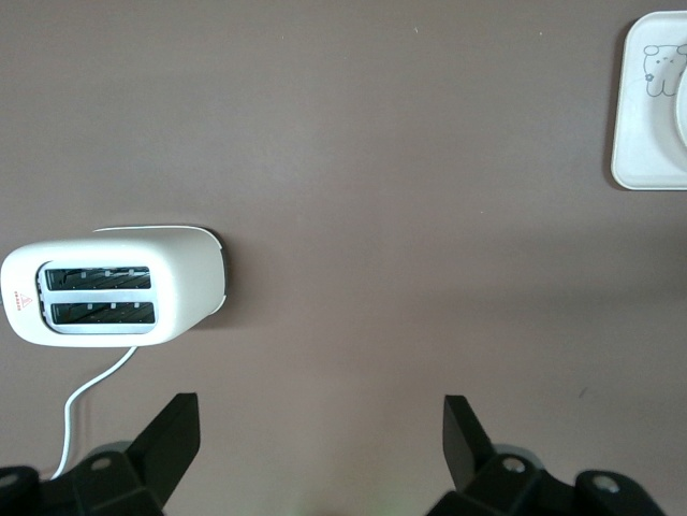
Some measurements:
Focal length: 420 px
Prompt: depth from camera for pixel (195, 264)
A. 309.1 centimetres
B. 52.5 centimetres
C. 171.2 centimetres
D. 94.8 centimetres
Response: B.

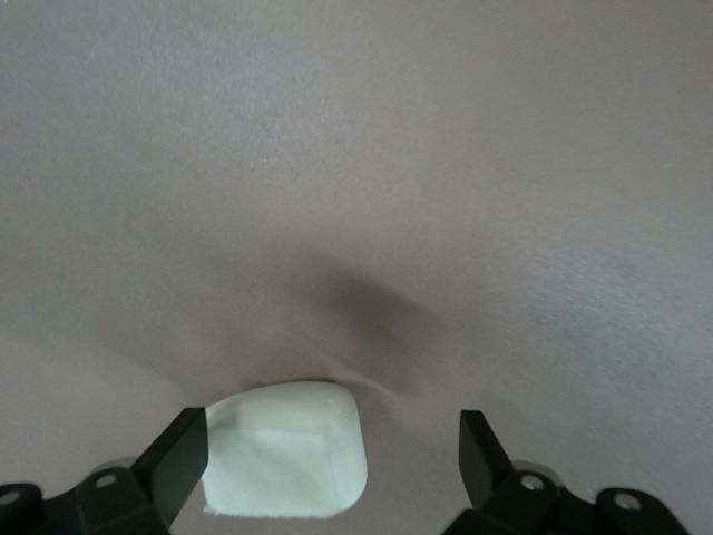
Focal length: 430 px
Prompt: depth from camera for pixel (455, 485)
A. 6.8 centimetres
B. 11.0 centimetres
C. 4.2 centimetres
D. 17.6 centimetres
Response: D.

